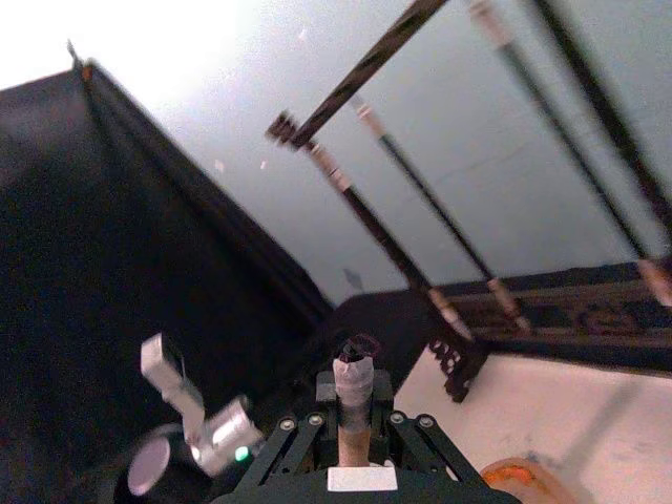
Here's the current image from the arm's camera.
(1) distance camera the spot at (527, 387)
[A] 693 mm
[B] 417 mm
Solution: [B]
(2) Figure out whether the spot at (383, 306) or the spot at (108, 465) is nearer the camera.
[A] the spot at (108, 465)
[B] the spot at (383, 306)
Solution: [A]
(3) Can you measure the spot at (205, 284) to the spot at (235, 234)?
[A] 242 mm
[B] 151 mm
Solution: [B]
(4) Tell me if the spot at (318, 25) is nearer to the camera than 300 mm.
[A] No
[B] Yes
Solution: [A]
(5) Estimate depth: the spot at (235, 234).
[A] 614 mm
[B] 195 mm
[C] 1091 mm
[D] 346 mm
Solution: [C]
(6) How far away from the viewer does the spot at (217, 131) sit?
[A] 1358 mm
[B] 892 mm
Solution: [B]
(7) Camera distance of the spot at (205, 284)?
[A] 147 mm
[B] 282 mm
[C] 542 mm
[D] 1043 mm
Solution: [D]
